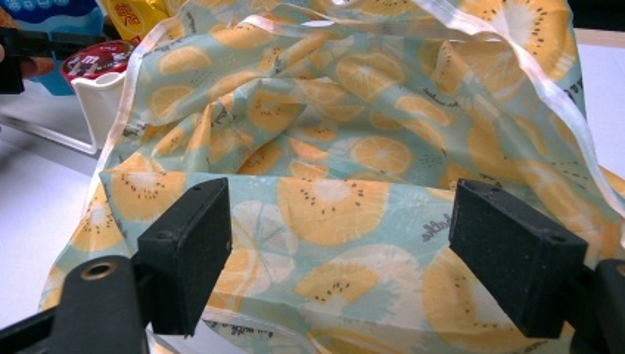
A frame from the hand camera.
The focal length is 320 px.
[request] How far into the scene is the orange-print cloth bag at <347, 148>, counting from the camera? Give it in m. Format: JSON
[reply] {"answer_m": 0.27}
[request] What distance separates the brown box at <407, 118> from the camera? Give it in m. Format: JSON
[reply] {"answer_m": null}
